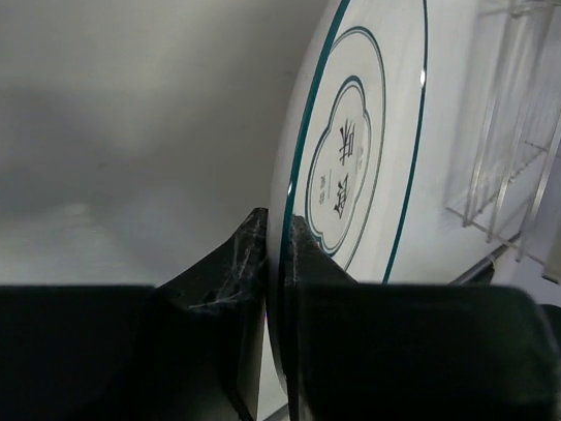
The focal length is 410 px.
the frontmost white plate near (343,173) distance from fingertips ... 0.066 m
